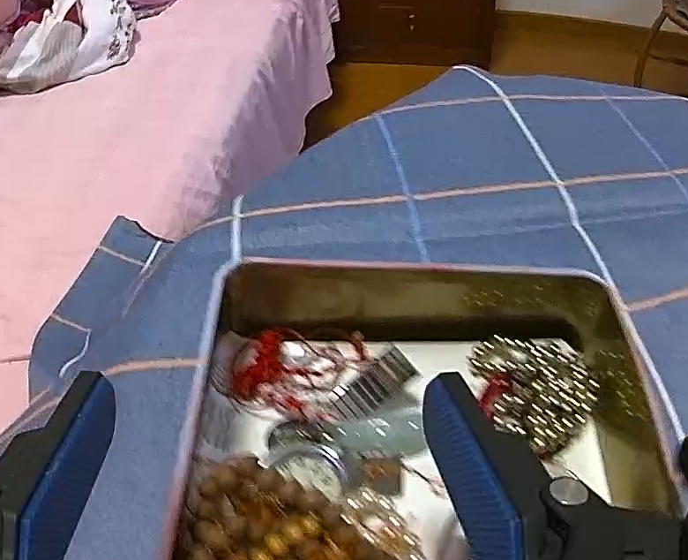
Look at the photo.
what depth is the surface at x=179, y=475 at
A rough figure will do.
about 13 centimetres
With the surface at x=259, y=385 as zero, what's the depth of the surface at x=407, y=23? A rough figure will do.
about 139 centimetres
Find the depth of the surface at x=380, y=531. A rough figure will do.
about 17 centimetres
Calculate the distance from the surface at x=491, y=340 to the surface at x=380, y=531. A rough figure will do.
about 9 centimetres
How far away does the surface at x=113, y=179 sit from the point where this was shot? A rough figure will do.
about 56 centimetres
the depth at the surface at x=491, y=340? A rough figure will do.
about 22 centimetres
